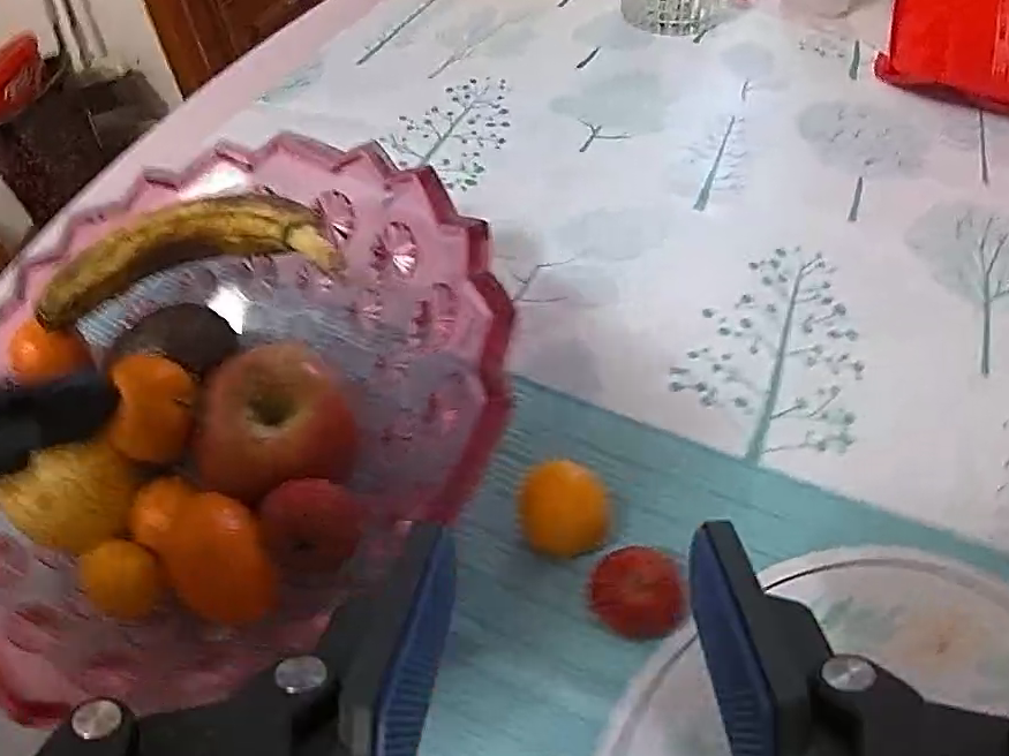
To slip past the wrinkled red apple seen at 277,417 without contact, should the gripper travel along the left or right part of the frame? Answer in JSON.
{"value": "right"}
Assuming the lens faces north, is the orange seen at 558,500 west or east of the wrinkled red apple? Answer in JSON.
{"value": "east"}
